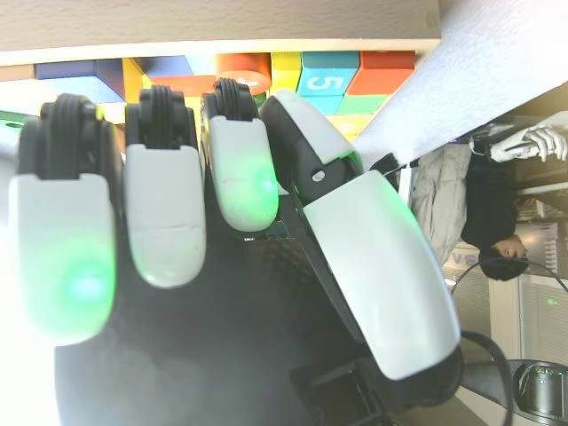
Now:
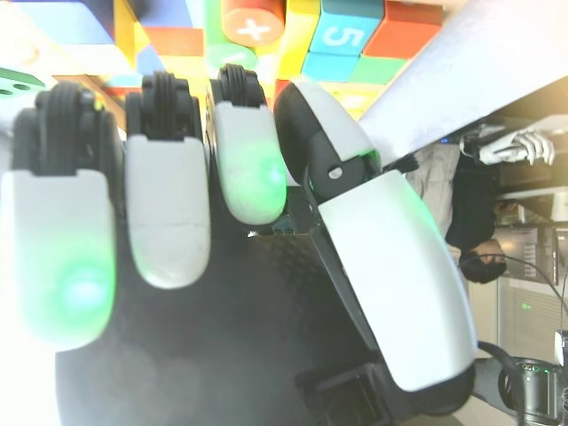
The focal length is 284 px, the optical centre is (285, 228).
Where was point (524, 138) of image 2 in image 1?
[535, 135]
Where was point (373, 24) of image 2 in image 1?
[350, 72]
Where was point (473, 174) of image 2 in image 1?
[488, 171]
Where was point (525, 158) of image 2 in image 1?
[537, 154]
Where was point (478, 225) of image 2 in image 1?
[494, 223]
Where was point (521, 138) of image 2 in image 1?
[532, 134]
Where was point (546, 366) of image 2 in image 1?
[559, 369]
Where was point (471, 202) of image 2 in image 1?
[486, 200]
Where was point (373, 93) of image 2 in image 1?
[362, 121]
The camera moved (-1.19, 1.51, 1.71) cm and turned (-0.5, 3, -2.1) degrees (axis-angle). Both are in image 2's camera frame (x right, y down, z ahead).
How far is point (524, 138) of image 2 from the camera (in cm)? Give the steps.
In image 1: (535, 135)
Lens distortion: too large to triangulate
Estimated depth ~ 81.2 cm
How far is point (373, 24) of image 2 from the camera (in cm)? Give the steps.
In image 1: (350, 72)
Lens distortion: too large to triangulate
Estimated depth ~ 12.9 cm
